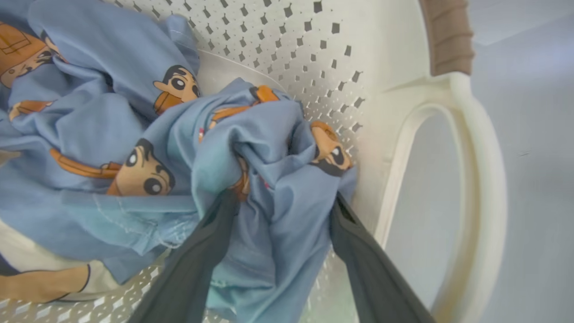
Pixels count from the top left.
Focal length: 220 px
The surface at (526,86) or the surface at (413,93), which one's closer? Use a full sentence. Of the surface at (413,93) and the surface at (526,86), the one in front from the camera's view is the surface at (413,93).
I'd like the distance from the camera to the surface at (149,81). Use cm. Use a full sentence. The estimated depth of the surface at (149,81) from the camera is 13.5 centimetres.
How far into the scene is the surface at (439,219), counting from the camera in cm? Use a full sentence. The distance between the lens and the surface at (439,219) is 23.9 centimetres.
Is the gap between the camera and the surface at (500,32) smaller than 17 centimetres? Write 1 for yes and 0 for no. 0
Is the surface at (151,32) in front of the surface at (507,280), as seen from the camera? Write 1 for yes and 0 for no. 1
